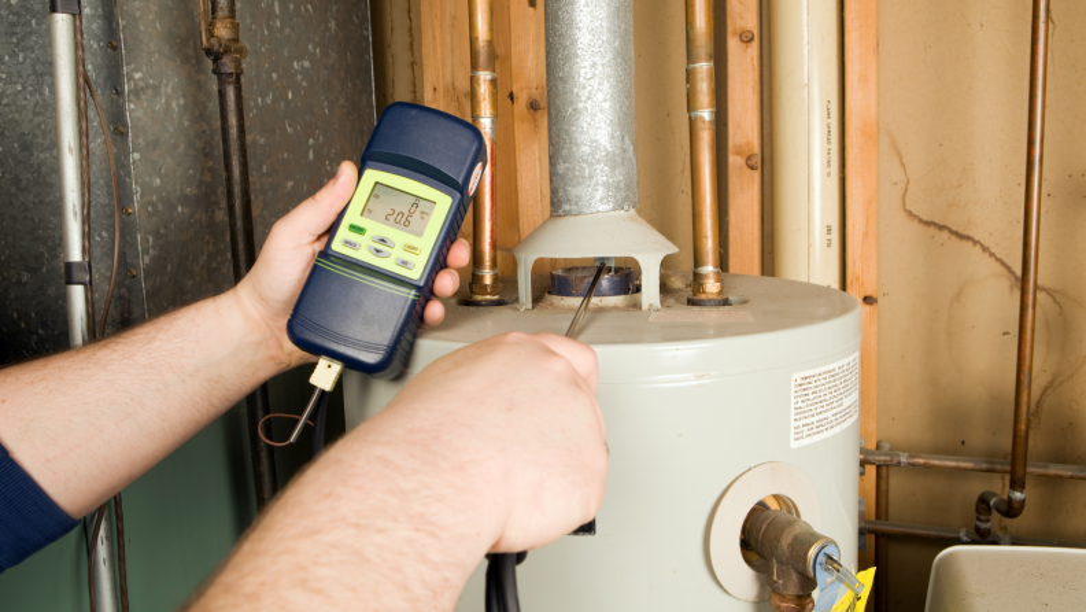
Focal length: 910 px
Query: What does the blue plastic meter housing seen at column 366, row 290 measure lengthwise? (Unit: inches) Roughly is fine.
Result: 7 in
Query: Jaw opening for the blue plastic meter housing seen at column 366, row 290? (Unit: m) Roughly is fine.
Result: 0.08 m
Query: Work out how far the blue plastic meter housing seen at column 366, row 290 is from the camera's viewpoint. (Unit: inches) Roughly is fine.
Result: 24 in
